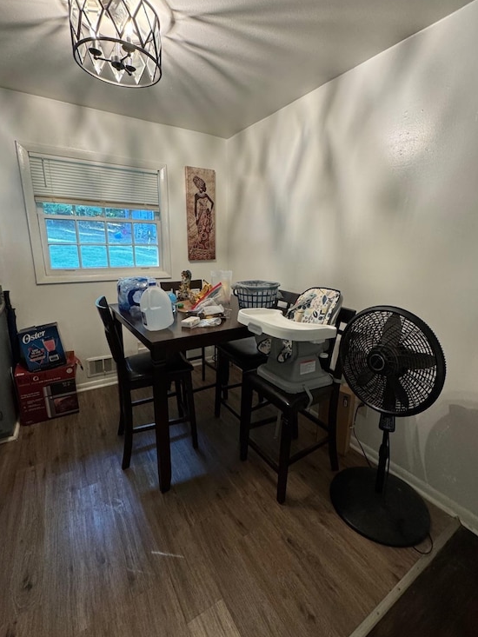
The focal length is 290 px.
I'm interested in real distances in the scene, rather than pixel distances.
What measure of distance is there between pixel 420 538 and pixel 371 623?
1.55ft

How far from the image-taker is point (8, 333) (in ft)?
7.52

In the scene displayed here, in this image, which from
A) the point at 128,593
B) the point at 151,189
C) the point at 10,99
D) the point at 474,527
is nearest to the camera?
the point at 128,593

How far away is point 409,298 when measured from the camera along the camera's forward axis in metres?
1.60

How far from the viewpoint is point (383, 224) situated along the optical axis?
1.68 meters

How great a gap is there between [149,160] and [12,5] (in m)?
1.39

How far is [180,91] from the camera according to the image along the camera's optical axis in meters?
2.06

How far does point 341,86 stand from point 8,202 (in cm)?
257

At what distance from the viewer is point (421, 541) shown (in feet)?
4.42

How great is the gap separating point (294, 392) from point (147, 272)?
2.10 metres

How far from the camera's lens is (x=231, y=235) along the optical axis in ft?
10.5

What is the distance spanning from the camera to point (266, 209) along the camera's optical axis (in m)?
2.62

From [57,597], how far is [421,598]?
4.71 ft

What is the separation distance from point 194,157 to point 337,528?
3209mm

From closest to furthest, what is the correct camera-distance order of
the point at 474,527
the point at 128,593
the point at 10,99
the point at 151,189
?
the point at 128,593
the point at 474,527
the point at 10,99
the point at 151,189

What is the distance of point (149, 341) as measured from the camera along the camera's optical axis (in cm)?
131

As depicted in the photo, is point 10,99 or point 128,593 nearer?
point 128,593

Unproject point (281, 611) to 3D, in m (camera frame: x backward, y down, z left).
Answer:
(-1.12, 1.12, -0.16)

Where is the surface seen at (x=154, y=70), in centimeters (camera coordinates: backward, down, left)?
(-148, -129, 44)

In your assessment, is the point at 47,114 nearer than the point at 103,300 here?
No

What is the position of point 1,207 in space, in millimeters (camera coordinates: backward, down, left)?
(-2251, -858, 1815)

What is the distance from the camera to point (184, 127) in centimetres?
276

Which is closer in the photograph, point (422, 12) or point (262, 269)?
point (422, 12)
